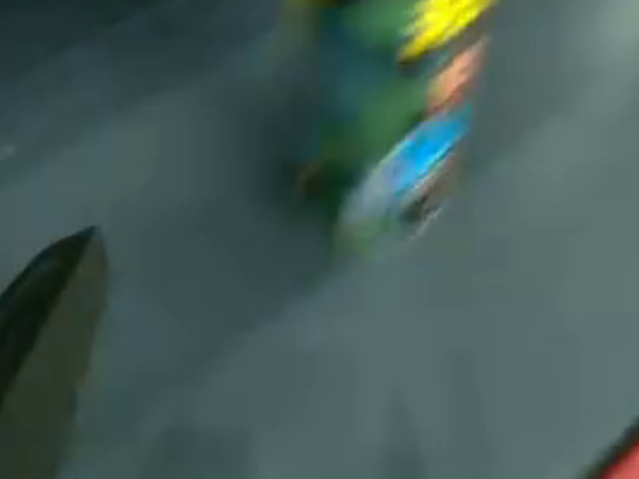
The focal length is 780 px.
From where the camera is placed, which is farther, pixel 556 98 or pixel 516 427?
pixel 556 98

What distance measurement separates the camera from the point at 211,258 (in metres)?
0.368

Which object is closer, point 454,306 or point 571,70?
point 454,306

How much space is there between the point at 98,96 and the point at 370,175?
0.156m

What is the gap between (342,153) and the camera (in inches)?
13.32

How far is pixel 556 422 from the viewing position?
313mm

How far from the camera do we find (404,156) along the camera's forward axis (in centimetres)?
32.5

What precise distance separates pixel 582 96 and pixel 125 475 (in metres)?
0.305

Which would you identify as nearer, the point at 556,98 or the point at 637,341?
the point at 637,341

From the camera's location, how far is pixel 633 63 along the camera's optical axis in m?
0.445

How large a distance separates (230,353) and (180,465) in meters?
0.053

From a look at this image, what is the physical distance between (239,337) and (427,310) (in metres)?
0.084

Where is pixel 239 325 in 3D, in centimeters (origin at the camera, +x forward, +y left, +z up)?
(34.6, 3.5, -3.9)

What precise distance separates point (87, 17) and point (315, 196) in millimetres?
134

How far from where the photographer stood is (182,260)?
367 mm

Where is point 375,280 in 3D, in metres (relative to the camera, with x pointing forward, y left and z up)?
(0.358, -0.026, -0.019)

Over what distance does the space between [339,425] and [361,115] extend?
0.412 ft

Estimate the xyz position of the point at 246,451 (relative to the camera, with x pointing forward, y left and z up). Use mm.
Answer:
(310, 29, -86)

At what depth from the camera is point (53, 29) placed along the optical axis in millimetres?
370

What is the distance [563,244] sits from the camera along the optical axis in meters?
0.367

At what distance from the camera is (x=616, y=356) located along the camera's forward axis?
0.331m
